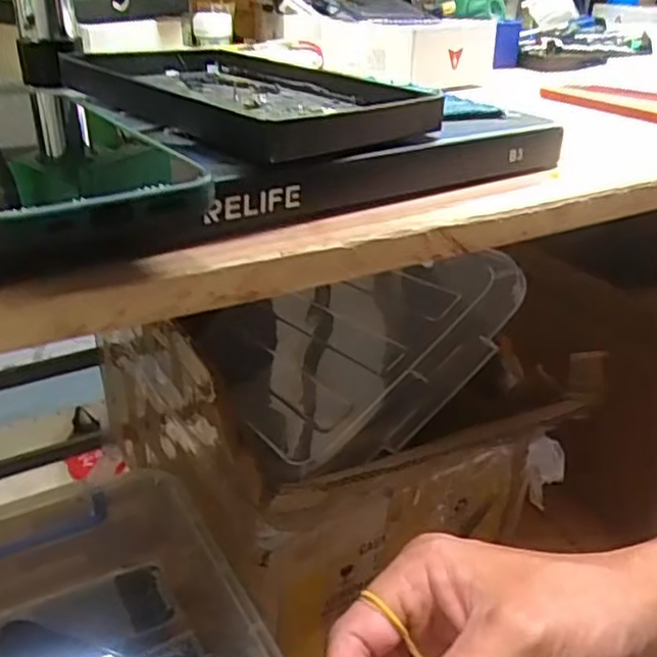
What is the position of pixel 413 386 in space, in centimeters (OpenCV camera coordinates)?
(7.5, 5.0, 60.2)

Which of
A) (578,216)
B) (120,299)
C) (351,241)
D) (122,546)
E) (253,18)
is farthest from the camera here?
(122,546)

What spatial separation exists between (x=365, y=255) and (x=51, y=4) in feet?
0.823

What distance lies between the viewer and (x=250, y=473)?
1.817 ft

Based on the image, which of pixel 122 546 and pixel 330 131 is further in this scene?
pixel 122 546

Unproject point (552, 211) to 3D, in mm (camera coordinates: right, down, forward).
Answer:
(100, -52, 306)

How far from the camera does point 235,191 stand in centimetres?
24.5

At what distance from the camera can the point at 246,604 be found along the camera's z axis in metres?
0.606

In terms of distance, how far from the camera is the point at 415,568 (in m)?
0.271

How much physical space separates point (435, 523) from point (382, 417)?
218mm

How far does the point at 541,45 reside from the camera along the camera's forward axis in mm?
680

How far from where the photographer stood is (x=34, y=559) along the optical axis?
806mm

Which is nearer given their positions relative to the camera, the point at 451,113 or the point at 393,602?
the point at 393,602

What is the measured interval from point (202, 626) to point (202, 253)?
2.080ft

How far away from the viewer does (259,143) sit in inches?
9.80

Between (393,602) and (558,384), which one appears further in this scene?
(558,384)

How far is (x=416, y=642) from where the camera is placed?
268mm

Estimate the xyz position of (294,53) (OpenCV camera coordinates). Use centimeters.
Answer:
(-2.2, -17.9, 44.9)

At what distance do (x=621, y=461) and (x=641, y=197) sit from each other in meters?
0.392

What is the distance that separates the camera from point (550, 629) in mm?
240

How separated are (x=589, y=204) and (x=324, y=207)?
130mm

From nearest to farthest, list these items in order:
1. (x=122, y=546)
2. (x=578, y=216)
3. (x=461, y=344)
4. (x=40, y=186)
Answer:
(x=578, y=216)
(x=40, y=186)
(x=461, y=344)
(x=122, y=546)

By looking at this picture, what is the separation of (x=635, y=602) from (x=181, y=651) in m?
0.566
